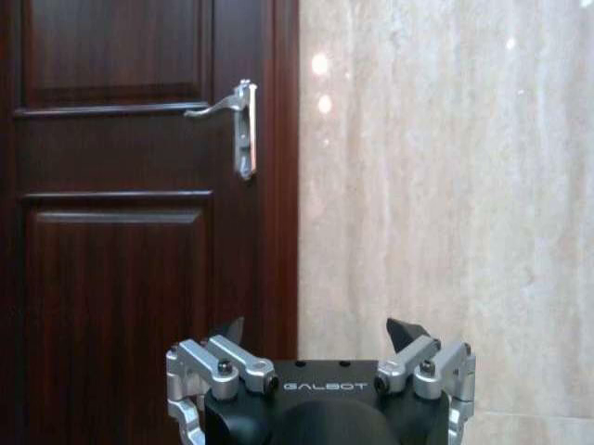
Query: Is the point at (471, 31) farther from the camera than the point at (220, 308), or is it the other way around? Answer in a sentence.
Result: Between the point at (220, 308) and the point at (471, 31), the one that lies farther from the camera is the point at (220, 308).
Query: From where this photo was taken, how far away is the point at (400, 72), in centimeters? No need to be exact. Answer in a sentence.
Result: The point at (400, 72) sits 48 cm from the camera.
Query: What's the camera depth reading for the point at (49, 97), in centimeters? No need to be exact. Answer in a sentence.
Result: The point at (49, 97) is at a depth of 64 cm.
Query: Give the depth of the point at (178, 66) relative to the camera. (in centimeters) No need to be exact. Answer in a sentence.
Result: The point at (178, 66) lies at roughly 61 cm from the camera.
Query: What is the true 3D distance from the point at (116, 251) to the point at (400, 72), in centimeters? No need to be exact. Answer in a sentence.
Result: The direct distance between the point at (116, 251) and the point at (400, 72) works out to 61 cm.
Query: Let me know the depth of the point at (147, 367). (in centimeters) No need to be exact. Answer in a sentence.
Result: The depth of the point at (147, 367) is 63 cm.
Query: So how far is the point at (471, 31) from the point at (147, 367), in centimeters? No need to be exact. Answer in a sentence.
Result: From the point at (471, 31) to the point at (147, 367) it is 75 cm.
